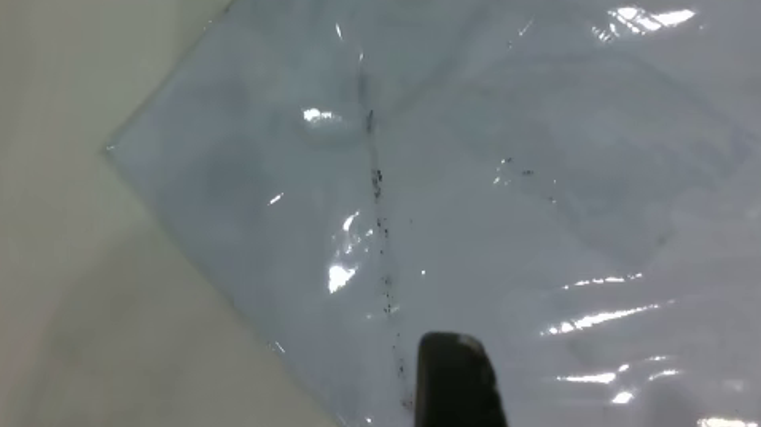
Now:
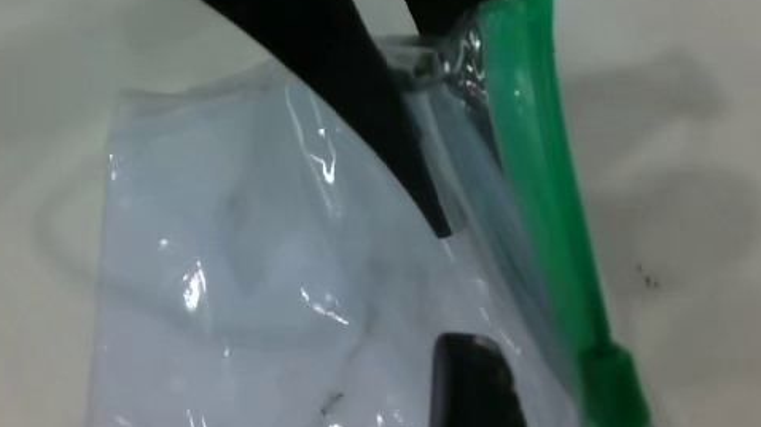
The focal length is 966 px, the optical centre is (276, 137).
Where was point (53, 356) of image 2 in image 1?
[79, 191]
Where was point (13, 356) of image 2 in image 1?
[50, 201]
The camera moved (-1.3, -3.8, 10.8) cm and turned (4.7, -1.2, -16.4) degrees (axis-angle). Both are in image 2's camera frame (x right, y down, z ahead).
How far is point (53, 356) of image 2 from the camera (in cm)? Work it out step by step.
In image 1: (79, 191)
Lens distortion: small
Corrected for the turn = (79, 191) rotated by (-4.7, 1.2, 16.4) degrees = (80, 214)
Disparity in y = 214 - 356 = -142 px
Pixels from centre = 214 - 137 = 77 px
Depth = (focal length * move down - pixels from centre * move ahead) / disparity = (966 * (-3.8) - 77 * 10.8) / (-142) = (-3670.8 - 831.6) / (-142) = -4502.4 / (-142) = 31.7 cm
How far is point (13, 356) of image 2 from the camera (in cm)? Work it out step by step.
In image 1: (50, 201)
Lens distortion: small
Corrected for the turn = (50, 201) rotated by (-4.7, 1.2, 16.4) degrees = (50, 216)
Disparity in y = 216 - 356 = -140 px
Pixels from centre = 216 - 137 = 79 px
Depth = (focal length * move down - pixels from centre * move ahead) / disparity = (966 * (-3.8) - 79 * 10.8) / (-140) = (-3670.8 - 853.2) / (-140) = -4524 / (-140) = 32.3 cm
